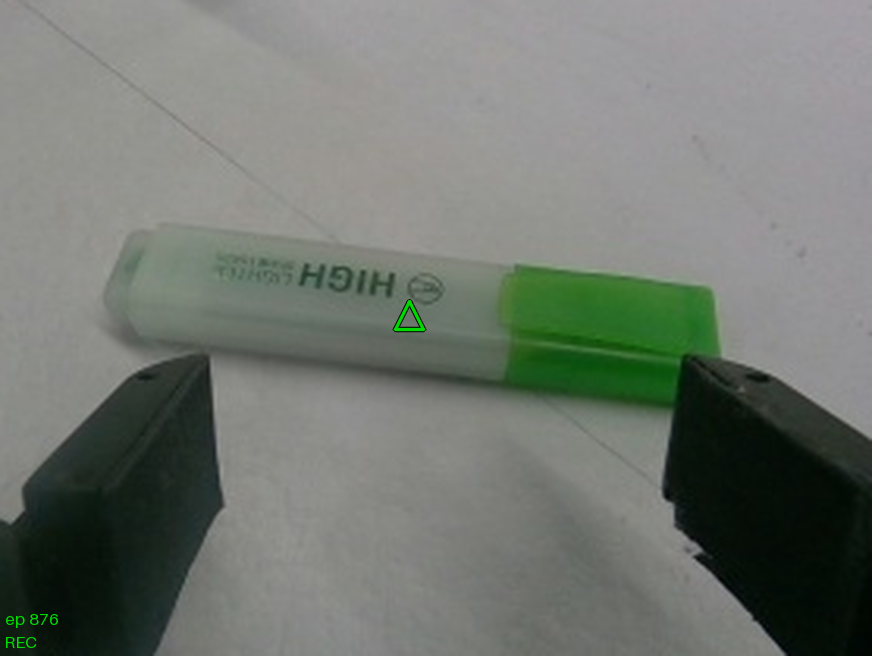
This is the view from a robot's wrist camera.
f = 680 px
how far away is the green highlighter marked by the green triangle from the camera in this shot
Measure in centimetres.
~13cm
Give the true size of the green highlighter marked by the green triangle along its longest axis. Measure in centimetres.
~12cm
